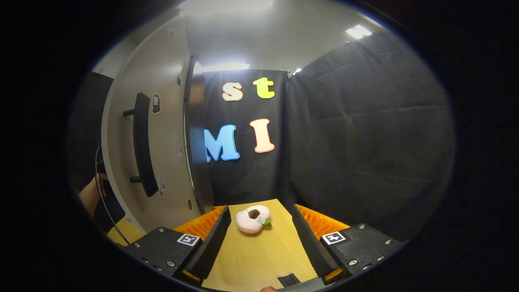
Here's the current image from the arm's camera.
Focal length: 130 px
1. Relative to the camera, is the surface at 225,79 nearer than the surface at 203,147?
No
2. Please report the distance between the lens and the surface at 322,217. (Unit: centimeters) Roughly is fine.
About 10 cm.
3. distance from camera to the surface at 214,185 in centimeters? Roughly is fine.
It's roughly 96 cm from the lens.
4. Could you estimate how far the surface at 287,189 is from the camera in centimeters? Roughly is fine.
The depth is 106 cm.
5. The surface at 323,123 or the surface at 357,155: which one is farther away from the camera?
The surface at 323,123 is farther.
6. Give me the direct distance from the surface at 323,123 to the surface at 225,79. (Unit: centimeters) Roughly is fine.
Around 99 cm, point to point.
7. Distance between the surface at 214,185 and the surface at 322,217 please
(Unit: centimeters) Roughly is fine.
My estimate is 100 cm.
